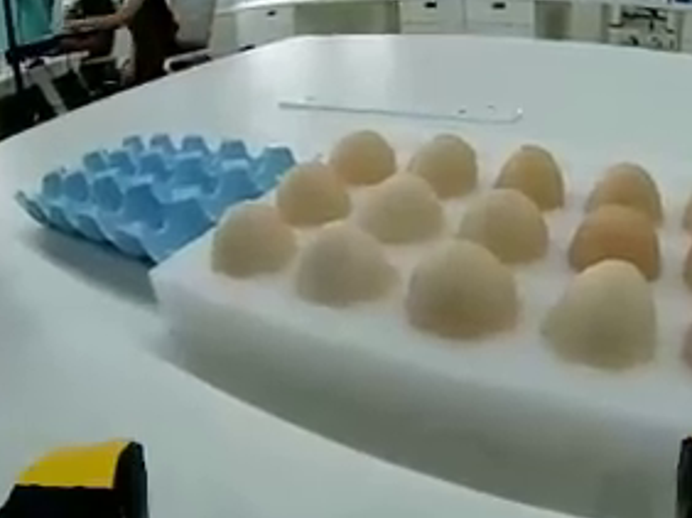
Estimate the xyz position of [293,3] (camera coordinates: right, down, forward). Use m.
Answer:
(-0.392, -1.694, 3.165)

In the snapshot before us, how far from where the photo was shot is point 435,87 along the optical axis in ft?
2.13

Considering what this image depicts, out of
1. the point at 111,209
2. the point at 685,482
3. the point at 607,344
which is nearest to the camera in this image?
the point at 685,482

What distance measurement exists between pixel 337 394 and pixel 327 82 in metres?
0.63

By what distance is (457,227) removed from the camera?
0.24 metres

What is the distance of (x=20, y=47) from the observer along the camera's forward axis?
1.62 metres

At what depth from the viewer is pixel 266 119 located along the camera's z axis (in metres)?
0.59

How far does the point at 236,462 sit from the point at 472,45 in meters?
0.97

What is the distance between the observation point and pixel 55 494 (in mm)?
78

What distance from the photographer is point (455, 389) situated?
6.59 inches

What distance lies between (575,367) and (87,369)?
0.725 feet

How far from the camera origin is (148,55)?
7.410 ft

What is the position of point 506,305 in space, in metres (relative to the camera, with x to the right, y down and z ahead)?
(0.058, 0.018, 0.181)

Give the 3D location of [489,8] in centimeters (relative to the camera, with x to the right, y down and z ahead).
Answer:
(75.0, -133.9, 246.4)

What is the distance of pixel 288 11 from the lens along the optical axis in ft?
10.47

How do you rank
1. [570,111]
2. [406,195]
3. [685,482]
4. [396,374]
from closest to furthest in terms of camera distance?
[685,482] < [396,374] < [406,195] < [570,111]

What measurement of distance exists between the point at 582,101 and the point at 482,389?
0.50m

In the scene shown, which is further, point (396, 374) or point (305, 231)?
point (305, 231)

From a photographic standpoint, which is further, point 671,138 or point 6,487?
point 671,138

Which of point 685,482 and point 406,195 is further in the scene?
point 406,195

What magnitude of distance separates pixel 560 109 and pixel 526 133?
0.357ft

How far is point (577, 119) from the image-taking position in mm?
487

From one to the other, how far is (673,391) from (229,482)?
0.16 metres
